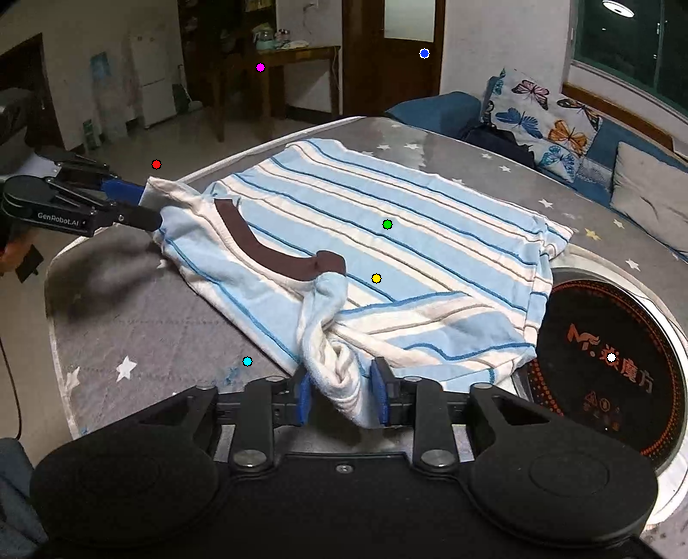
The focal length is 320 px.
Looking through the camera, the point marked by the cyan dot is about 21 cm away.
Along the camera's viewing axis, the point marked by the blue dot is 182 cm out.
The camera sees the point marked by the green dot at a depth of 31 cm.
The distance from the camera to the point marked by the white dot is 20 cm.
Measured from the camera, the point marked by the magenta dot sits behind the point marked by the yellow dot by 141 cm.
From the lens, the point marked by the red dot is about 226 cm away.
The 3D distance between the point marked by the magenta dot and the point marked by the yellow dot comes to 207 cm.
